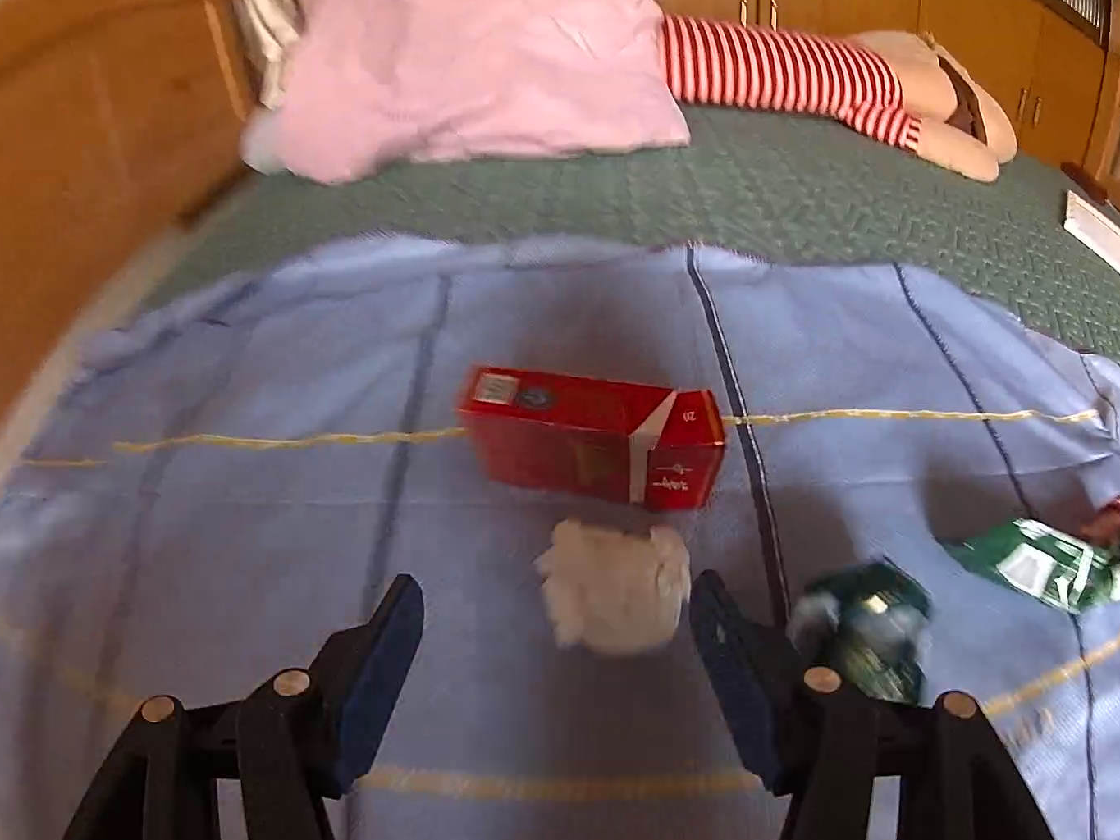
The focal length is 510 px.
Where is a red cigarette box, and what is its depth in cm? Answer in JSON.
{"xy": [596, 436], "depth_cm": 17.2}
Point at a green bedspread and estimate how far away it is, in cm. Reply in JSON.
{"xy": [732, 183], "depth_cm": 40.9}
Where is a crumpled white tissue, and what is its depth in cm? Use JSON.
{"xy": [616, 592], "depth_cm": 18.6}
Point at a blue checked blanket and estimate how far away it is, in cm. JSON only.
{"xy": [239, 495], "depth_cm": 22.7}
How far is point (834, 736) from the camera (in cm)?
5.7
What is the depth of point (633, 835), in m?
0.132
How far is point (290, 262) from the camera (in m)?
0.357
